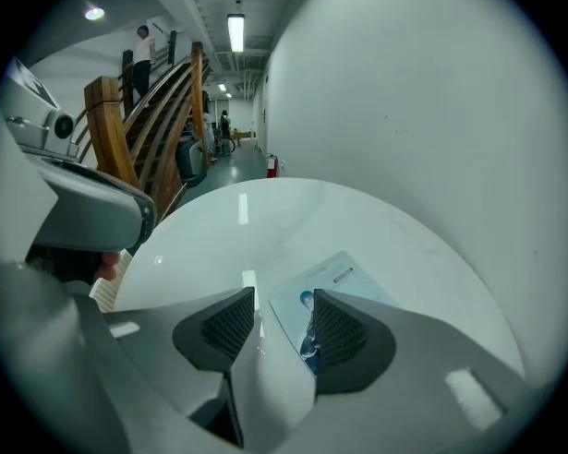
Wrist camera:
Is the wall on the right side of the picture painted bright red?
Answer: No, the wall on the right is a pale, whitish colour.
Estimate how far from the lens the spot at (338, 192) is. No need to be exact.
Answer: About 12 inches
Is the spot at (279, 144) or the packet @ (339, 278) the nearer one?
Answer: The packet @ (339, 278)
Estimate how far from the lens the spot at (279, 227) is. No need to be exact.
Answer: About 8 inches
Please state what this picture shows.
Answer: The picture shows a gripper held over a round white table on which a flat, light-coloured item lies, with a corridor and a wooden-railed staircase behind.
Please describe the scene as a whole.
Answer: A gripper with dark, ridged jaw tips extends over a glossy white surface bearing a flat, pale blue and white item. Beyond it, a corridor with ceiling lights runs into the background, where people are visible. A staircase with wooden posts and railings rises on the left, and a plain pale wall stands on the right.
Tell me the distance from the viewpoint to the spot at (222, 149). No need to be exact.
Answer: About 116 inches
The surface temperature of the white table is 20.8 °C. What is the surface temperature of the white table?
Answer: It is 20.8 °C.
